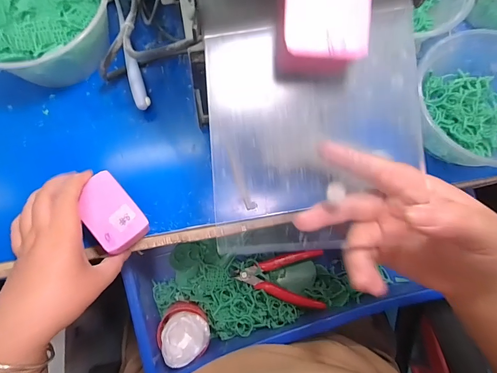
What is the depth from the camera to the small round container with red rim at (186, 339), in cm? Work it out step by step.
Edges: (181, 301), (181, 367)
Actual size parallel to the image plane ≈ 8.3 cm
Apparent size = 367 − 301 = 66 px
Focal length ≈ 320 px
Distance = focal length × actual size / apparent size = 320 × 8.3 / 66 = 40.2 cm
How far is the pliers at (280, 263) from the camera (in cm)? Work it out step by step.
Edges: (236, 277), (326, 308)
Actual size parallel to the image plane ≈ 12.4 cm
Apparent size = √((326 − 236)² + (308 − 277)²) = 95 px
Distance = focal length × actual size / apparent size = 320 × 12.4 / 95 = 41.8 cm
